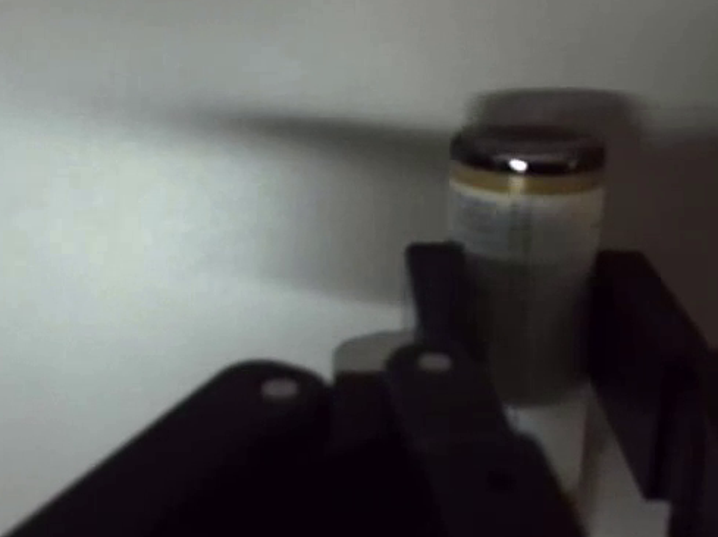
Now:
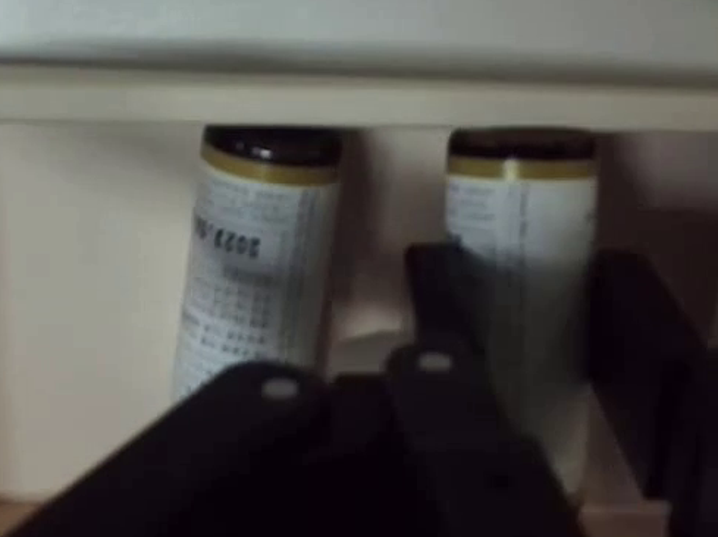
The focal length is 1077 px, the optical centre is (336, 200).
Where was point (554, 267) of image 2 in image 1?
moved
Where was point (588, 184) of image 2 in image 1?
moved
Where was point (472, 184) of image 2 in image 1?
moved
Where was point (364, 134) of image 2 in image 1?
moved
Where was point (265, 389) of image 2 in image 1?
on the gripper
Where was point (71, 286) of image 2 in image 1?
out of view
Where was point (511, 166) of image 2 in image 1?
moved
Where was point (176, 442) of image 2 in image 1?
on the gripper
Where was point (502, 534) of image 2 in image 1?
on the gripper
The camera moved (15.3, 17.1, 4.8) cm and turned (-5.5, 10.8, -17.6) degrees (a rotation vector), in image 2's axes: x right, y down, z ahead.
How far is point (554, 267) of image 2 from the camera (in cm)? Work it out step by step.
In image 1: it moved, so can't triangulate
Depth ≈ 16.2 cm
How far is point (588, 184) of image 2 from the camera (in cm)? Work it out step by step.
In image 1: it moved, so can't triangulate
Depth ≈ 16.3 cm
